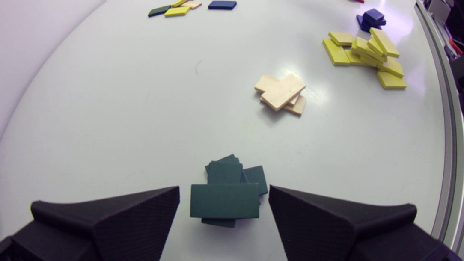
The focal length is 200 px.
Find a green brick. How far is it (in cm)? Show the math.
Position in the image: (220, 200)
Endpoints: (190, 202), (258, 200)
Apparent size = √((258 − 190)² + (202 − 200)²) = 68 px
True size ≈ 4.3 cm
Distance from the camera = focal length × true size ÷ apparent size = 200 × 4.3 ÷ 68 = 12.6 cm
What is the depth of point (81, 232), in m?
0.042
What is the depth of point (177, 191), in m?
0.115
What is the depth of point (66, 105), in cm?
24.1
